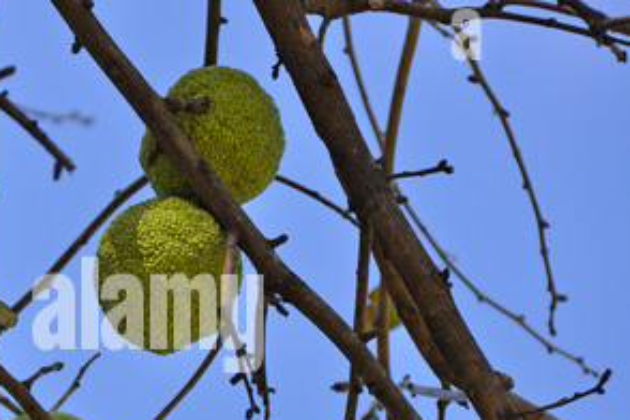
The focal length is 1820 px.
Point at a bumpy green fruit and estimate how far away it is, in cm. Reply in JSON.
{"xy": [163, 273], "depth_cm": 134.5}
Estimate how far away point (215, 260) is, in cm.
133.6
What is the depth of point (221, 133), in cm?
140.1
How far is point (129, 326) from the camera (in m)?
1.371
